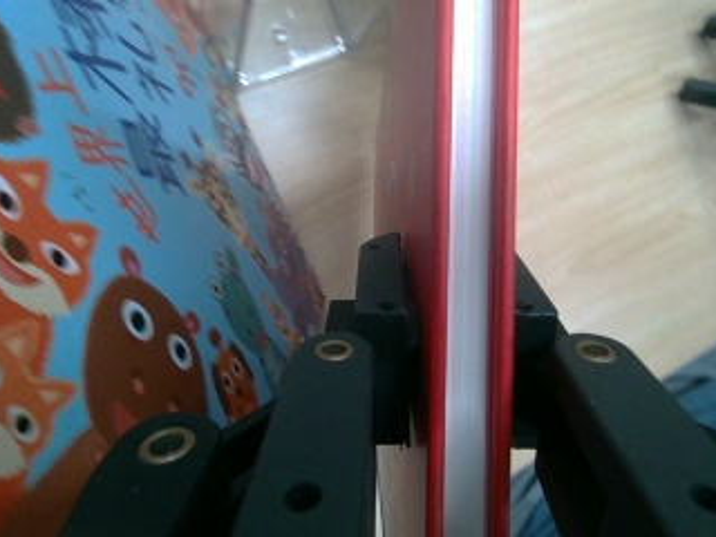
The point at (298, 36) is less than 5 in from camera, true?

No.

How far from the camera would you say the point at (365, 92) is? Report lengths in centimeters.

Approximately 32.0 cm.

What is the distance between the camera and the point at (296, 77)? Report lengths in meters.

Approximately 0.306 m.

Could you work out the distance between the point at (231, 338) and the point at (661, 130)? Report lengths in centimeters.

Approximately 41.6 cm.

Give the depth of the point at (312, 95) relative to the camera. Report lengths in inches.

Approximately 12.2 in.

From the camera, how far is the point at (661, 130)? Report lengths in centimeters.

Approximately 40.4 cm.

